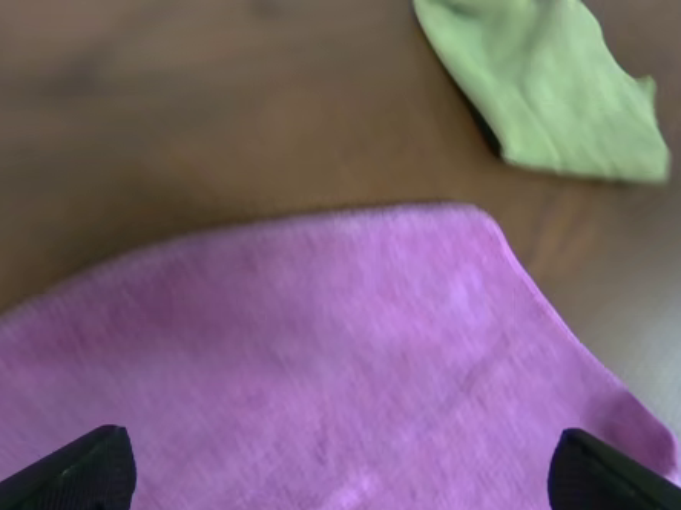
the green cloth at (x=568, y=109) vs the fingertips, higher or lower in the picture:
Higher
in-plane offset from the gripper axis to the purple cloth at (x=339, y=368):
0.1 cm right and 8.3 cm down
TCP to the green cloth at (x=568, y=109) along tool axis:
29.7 cm
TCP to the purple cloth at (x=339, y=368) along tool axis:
13.9 cm
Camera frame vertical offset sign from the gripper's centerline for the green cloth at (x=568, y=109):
Up
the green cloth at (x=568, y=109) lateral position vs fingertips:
16.3 cm right
